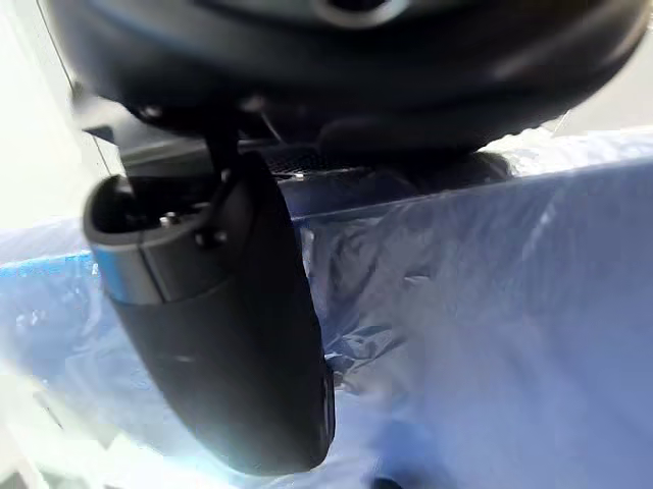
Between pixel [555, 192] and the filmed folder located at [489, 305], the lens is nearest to pixel [555, 192].
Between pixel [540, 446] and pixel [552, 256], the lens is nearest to pixel [552, 256].
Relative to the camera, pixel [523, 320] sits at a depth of 116 millimeters.
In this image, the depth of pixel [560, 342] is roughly 121 millimeters.
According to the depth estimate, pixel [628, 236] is 105 millimeters from the camera.
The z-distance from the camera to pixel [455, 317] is 117 millimeters.
